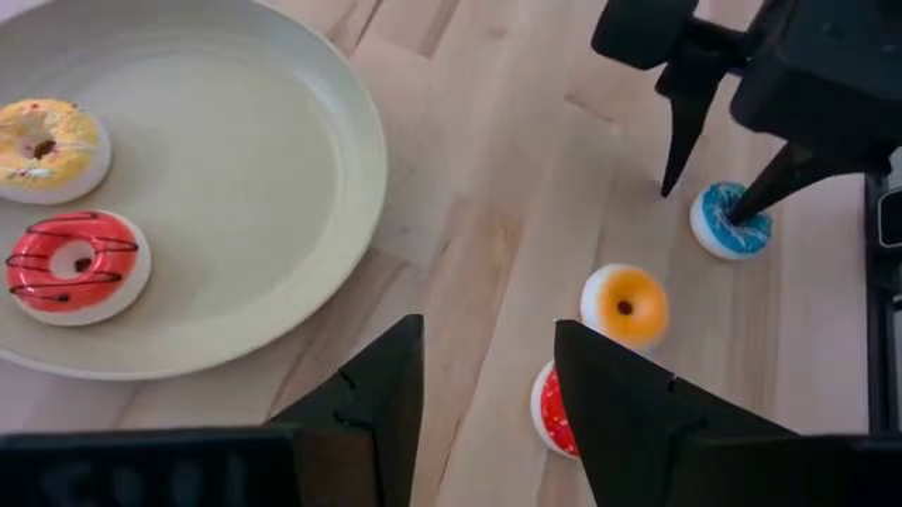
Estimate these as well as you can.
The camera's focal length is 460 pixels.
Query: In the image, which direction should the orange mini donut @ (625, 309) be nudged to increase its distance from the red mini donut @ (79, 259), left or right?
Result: right
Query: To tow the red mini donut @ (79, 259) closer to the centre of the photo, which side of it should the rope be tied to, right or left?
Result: right
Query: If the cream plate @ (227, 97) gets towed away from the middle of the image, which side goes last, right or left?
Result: right
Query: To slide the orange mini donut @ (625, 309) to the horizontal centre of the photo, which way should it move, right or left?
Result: left
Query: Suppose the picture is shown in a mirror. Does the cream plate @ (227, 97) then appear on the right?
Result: yes
